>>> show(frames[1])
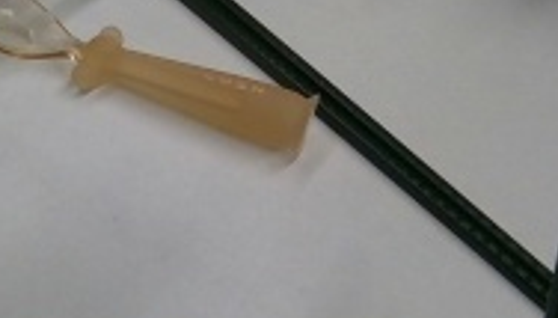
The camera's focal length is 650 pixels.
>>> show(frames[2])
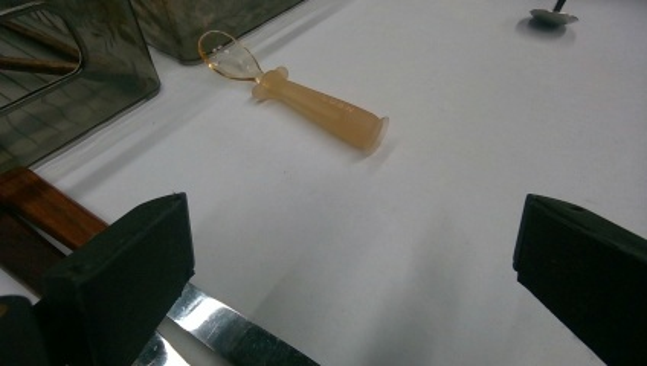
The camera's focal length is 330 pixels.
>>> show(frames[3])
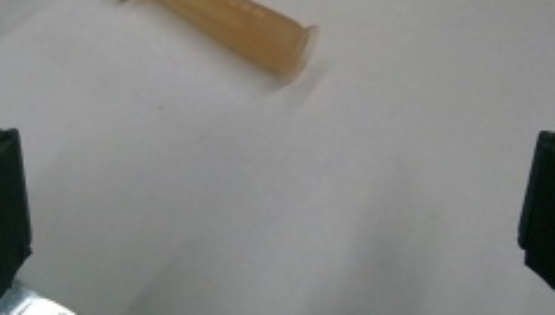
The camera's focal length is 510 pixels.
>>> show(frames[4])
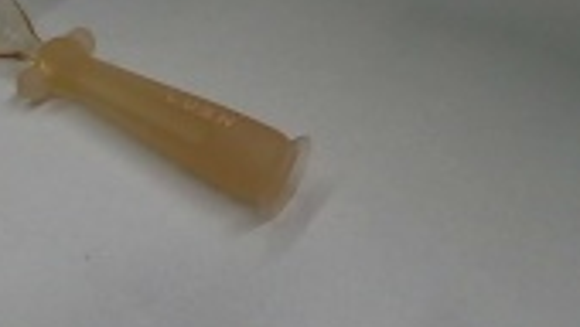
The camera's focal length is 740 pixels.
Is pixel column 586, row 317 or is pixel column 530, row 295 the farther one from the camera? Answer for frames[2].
Pixel column 530, row 295.
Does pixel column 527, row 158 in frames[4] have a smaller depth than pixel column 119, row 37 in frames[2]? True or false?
False.
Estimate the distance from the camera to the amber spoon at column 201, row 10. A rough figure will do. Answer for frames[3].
18 centimeters.
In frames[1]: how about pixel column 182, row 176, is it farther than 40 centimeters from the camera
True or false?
False.
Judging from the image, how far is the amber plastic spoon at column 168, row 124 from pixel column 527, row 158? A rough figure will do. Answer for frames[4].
10 centimeters.
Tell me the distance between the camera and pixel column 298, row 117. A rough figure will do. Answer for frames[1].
21 centimeters.
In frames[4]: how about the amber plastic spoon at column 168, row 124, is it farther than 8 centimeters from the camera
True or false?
True.
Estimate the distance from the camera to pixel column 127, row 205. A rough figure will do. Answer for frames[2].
15 centimeters.
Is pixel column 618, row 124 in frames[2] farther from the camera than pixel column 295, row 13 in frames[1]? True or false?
False.
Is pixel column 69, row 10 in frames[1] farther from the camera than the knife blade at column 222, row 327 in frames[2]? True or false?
True.
